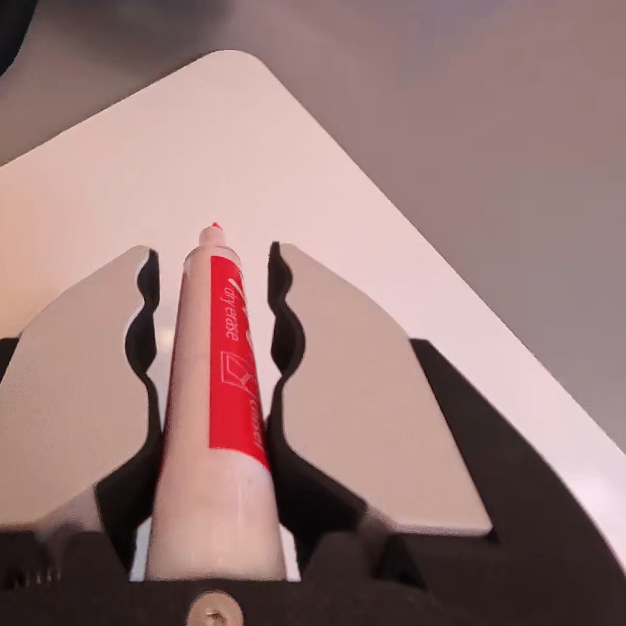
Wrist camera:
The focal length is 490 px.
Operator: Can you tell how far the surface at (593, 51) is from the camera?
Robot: 277 millimeters
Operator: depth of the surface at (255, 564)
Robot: 60 millimeters
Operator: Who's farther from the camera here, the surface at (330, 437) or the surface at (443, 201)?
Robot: the surface at (443, 201)
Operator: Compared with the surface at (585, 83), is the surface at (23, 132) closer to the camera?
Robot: yes
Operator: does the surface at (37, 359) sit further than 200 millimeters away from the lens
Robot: no
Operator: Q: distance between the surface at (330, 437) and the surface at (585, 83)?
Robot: 267 millimeters
